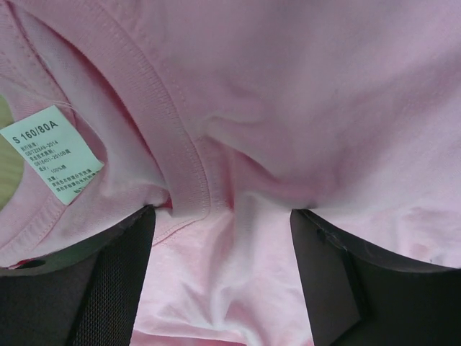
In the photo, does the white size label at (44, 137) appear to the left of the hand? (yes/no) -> Yes.
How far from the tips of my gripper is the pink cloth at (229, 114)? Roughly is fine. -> 2 in.
